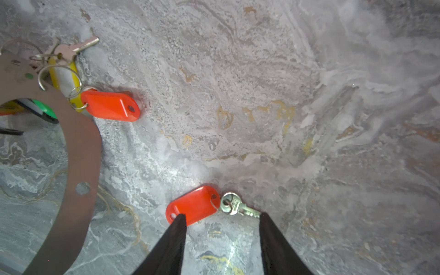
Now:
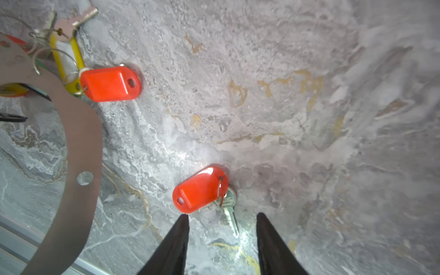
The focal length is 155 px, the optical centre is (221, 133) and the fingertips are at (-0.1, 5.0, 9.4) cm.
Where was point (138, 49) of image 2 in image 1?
[136, 75]
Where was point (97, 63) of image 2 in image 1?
[95, 86]
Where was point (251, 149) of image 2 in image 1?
[237, 166]
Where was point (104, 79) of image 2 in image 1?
[105, 100]
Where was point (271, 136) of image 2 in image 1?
[253, 155]
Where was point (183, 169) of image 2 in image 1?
[174, 184]
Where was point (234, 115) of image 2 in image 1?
[222, 136]
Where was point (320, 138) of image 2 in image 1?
[294, 157]
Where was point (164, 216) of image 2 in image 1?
[154, 232]
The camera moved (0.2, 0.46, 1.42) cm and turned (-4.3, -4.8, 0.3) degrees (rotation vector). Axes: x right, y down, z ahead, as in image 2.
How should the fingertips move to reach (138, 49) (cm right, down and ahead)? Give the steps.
Match in image 1: (136, 75)
Lens distortion: small
With the camera's turn undone = (136, 75) rotated by (4.3, 4.8, -0.3) degrees = (150, 65)
Disparity in y = 65 - 49 = 16 px
Pixels from centre = 65 - 133 = -68 px
Depth = (focal length · move down - pixels from centre · move ahead) / disparity = (155 · 0.46 - (-68) · 1.42) / 16 = (71.3 - (-96.56)) / 16 = 167.86 / 16 = 10.5 cm
Right of the camera ≈ -5.6 cm
Down from the camera ≈ -5.4 cm
From the fingertips = (right, down, depth) - fingertips = (-5.6, -5.4, 10.5) - (-0.1, 5.0, 9.4) = (-5.5, -10.4, 1.1) cm
If I closed now, would that point be between the fingertips? no
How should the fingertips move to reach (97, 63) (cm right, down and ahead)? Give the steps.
Match in image 1: (95, 86)
Lens distortion: small
With the camera's turn undone = (95, 86) rotated by (4.3, 4.8, -0.3) degrees = (112, 77)
Disparity in x = 112 - 97 = 15 px
Pixels from centre = 112 - 221 = -109 px
Depth = (focal length · move right - pixels from centre · move ahead) / disparity = (155 · 0.2 - (-109) · 1.42) / 15 = (31 - (-154.78)) / 15 = 185.78 / 15 = 12.4 cm
Right of the camera ≈ -9.9 cm
Down from the camera ≈ -5.3 cm
From the fingertips = (right, down, depth) - fingertips = (-9.9, -5.3, 12.4) - (-0.1, 5.0, 9.4) = (-9.8, -10.3, 3.0) cm
If I closed now, would that point be between the fingertips? no
